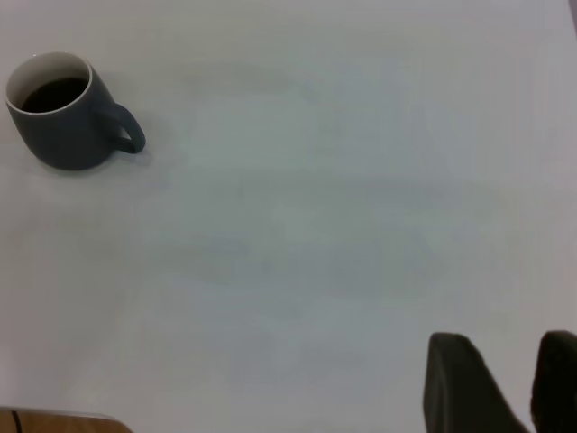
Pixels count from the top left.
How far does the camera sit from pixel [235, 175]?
57.4 cm
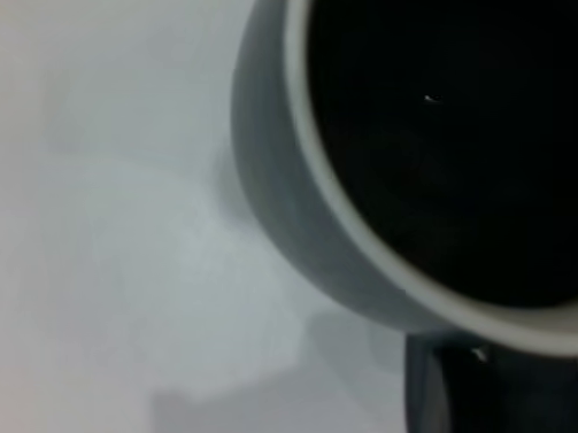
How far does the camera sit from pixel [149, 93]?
19.9 cm
